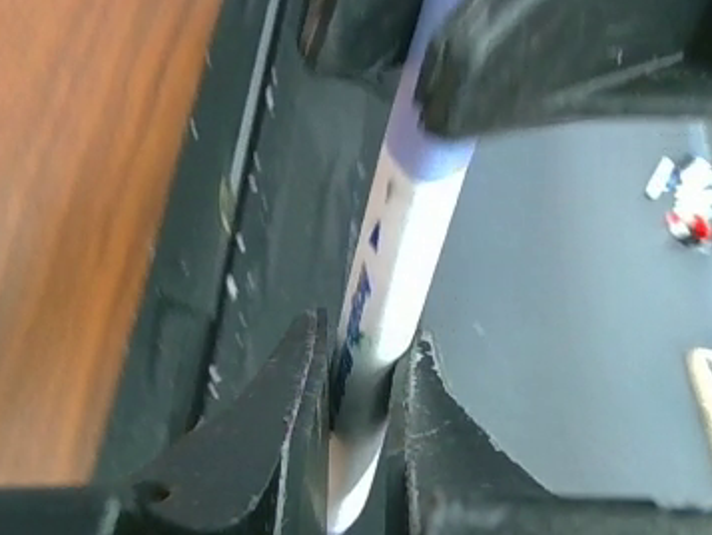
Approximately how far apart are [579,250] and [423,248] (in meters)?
0.48

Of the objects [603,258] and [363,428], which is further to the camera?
[603,258]

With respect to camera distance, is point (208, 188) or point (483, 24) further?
point (208, 188)

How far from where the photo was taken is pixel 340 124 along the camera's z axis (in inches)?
17.14

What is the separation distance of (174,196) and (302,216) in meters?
0.07

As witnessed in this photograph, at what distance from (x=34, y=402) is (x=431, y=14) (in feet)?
0.76

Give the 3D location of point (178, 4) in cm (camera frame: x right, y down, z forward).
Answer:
(-9.0, -13.3, 39.1)

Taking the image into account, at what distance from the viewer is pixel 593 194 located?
2.017 feet

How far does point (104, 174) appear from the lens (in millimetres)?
326

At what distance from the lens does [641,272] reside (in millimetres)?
620

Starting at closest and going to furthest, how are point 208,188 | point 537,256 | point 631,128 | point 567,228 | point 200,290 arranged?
point 200,290
point 208,188
point 537,256
point 567,228
point 631,128

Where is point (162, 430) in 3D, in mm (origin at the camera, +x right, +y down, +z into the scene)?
(-73, 61, 304)

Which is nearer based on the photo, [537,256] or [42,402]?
[42,402]

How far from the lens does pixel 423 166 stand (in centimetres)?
10.1

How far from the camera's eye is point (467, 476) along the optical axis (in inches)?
3.27

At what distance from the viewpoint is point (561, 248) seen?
1.806 feet

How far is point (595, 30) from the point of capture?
3.72 inches

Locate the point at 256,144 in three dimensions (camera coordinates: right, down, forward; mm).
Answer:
(-50, -62, 392)

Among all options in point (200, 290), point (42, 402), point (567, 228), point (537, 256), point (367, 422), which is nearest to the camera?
point (367, 422)

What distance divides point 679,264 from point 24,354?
567 millimetres

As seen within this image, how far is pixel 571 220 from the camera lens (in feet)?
1.88

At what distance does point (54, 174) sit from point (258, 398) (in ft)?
0.78

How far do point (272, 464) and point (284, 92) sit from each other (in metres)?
0.35
